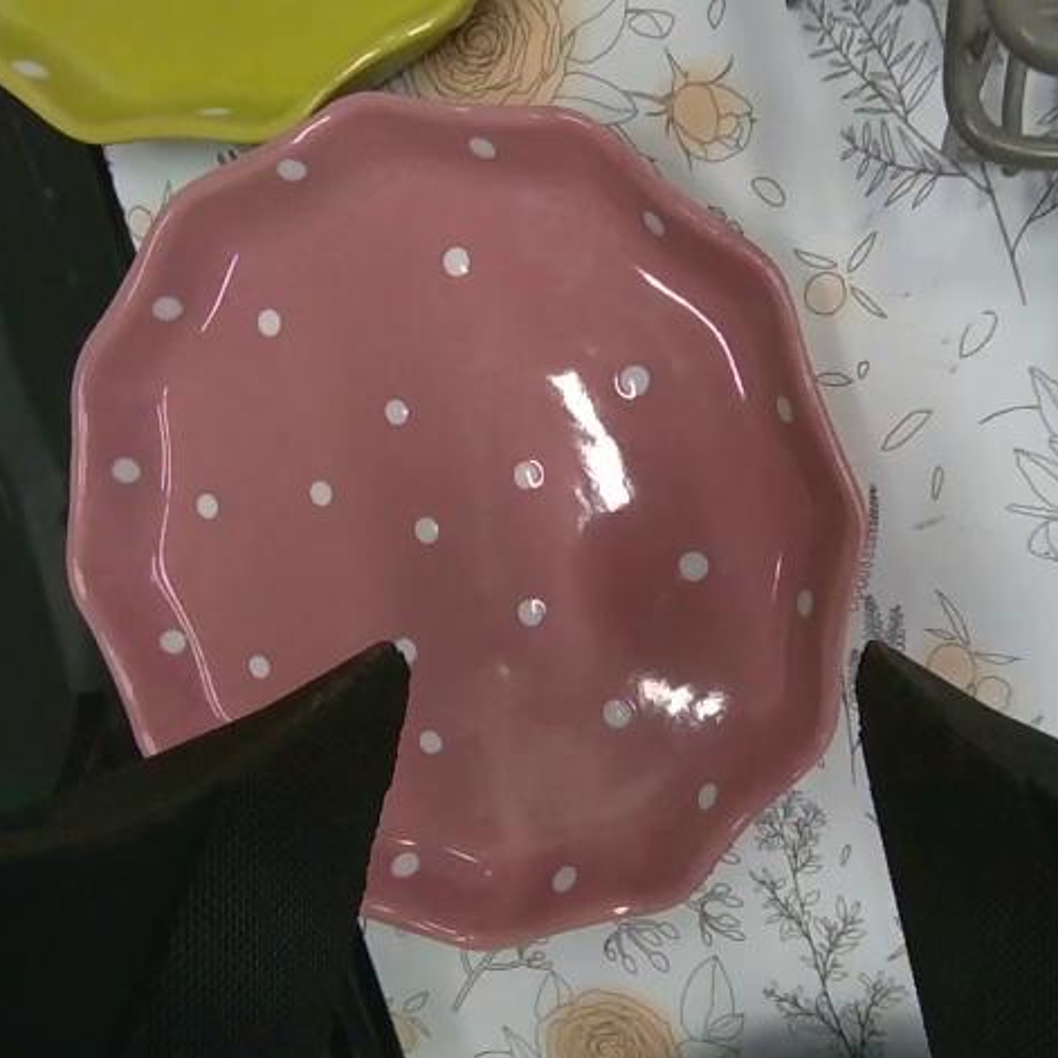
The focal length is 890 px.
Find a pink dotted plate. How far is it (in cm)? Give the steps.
Location: (434, 382)
Opposite edges: (136, 266), (815, 760)
Size in the image = √((815 - 136)² + (760 - 266)²) = 840 px
Physical size ≈ 19.2 cm
Distance from the camera = focal length · physical size / size in the image = 890 · 19.2 / 840 = 20.3 cm
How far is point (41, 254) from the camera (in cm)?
23.8
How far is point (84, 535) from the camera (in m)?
0.22
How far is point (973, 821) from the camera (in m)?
0.10
